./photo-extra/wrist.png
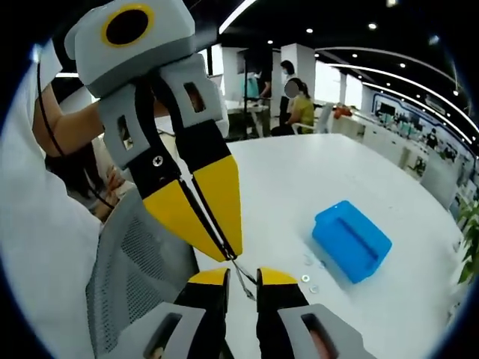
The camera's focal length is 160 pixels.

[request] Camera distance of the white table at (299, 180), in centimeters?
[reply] Roughly 48.3 cm
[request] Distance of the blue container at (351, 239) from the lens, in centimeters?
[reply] Roughly 28.5 cm
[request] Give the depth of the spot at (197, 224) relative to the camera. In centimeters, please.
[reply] Roughly 6.9 cm
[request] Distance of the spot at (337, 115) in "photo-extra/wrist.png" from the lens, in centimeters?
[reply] Roughly 226.2 cm
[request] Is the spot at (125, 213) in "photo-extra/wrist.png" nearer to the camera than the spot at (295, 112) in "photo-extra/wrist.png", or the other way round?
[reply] The spot at (125, 213) in "photo-extra/wrist.png"
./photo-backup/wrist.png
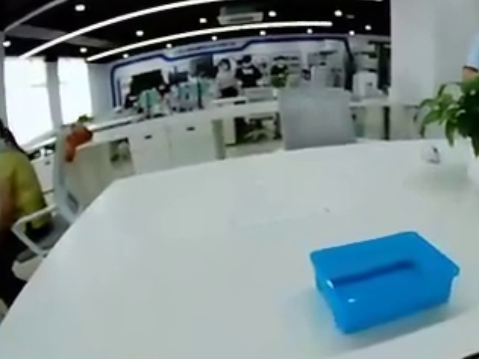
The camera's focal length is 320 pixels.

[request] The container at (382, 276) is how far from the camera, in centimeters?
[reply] Roughly 40.4 cm
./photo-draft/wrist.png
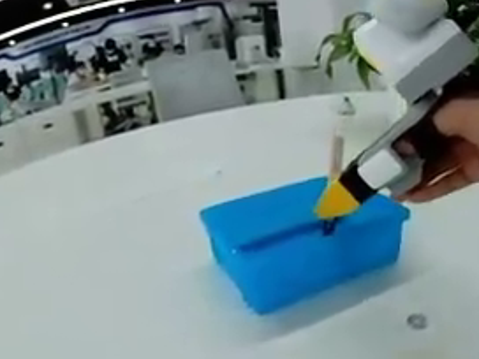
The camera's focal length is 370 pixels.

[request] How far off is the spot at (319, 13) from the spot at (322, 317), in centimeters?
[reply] Roughly 316.9 cm
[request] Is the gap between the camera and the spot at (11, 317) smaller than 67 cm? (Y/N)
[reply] Y
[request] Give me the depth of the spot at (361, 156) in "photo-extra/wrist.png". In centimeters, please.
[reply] Roughly 67.8 cm
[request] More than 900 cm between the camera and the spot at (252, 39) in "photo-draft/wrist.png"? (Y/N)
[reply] N
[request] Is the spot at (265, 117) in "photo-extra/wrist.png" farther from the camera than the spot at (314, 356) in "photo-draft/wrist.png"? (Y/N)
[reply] Y
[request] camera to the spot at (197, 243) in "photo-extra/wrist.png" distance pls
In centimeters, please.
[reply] Roughly 7.0 cm
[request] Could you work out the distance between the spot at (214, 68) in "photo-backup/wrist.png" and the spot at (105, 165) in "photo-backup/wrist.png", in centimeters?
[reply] Roughly 292.5 cm
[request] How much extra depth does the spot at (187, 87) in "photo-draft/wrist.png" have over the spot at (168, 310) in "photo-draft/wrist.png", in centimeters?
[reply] Roughly 144.7 cm
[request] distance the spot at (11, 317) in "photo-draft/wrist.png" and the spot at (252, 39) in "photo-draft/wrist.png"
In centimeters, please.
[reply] Roughly 352.1 cm
